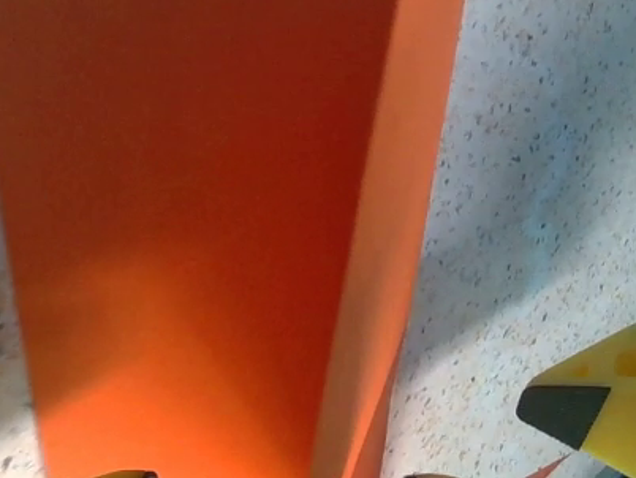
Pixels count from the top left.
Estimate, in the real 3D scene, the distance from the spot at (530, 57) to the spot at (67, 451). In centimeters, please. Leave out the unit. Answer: 15.1
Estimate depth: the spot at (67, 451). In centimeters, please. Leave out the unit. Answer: 10.4
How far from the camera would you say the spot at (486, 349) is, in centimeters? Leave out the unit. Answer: 21.3
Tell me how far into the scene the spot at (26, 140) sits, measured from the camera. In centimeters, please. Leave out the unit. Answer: 8.4
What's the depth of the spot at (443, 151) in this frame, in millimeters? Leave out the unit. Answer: 159
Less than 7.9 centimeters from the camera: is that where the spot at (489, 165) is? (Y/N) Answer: N
